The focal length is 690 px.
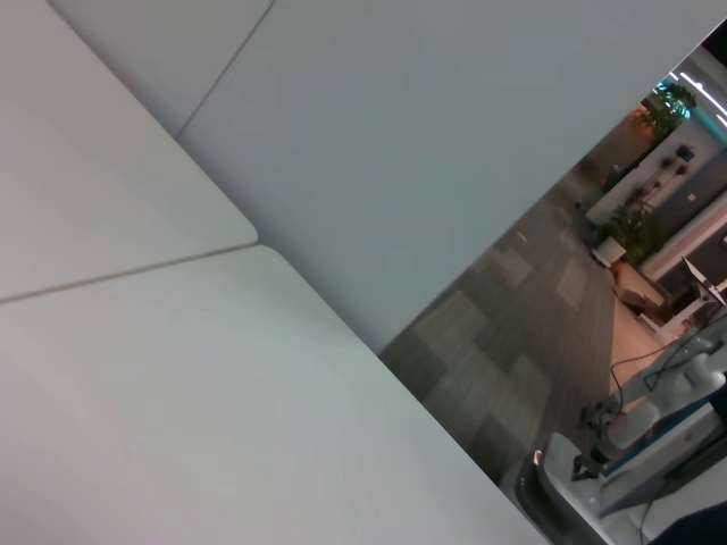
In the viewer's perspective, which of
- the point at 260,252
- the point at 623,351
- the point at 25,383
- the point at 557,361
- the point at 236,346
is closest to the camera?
the point at 25,383

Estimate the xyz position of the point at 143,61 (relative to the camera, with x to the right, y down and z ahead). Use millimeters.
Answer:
(-270, -273, 887)

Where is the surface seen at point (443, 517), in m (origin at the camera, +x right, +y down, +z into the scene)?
(0.085, 0.233, 0.673)

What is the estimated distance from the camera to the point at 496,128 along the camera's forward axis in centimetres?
73.7

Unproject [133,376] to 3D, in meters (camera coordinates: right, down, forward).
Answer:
(-0.170, 0.077, 0.531)

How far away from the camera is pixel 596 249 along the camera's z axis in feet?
21.454

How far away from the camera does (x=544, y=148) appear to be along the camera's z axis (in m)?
0.723

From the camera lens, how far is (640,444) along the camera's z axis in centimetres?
193.8

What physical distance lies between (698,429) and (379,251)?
140.8 cm

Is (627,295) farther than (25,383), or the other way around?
(627,295)

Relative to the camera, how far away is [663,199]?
257.21 inches

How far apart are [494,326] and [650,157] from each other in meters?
4.108

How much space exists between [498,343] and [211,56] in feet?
8.130

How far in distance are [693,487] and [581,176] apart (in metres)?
5.684

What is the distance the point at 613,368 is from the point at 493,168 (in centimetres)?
365.5

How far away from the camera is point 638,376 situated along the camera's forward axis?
1.985m

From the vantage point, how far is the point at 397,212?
0.798m

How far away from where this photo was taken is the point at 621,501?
191.7 cm

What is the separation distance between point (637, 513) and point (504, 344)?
130.2 cm

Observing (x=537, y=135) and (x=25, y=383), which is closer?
(x=25, y=383)

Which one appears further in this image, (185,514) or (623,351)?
(623,351)

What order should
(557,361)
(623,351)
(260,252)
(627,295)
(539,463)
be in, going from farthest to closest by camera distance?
(627,295) > (623,351) > (557,361) > (539,463) > (260,252)

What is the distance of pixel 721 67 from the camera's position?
6.106m
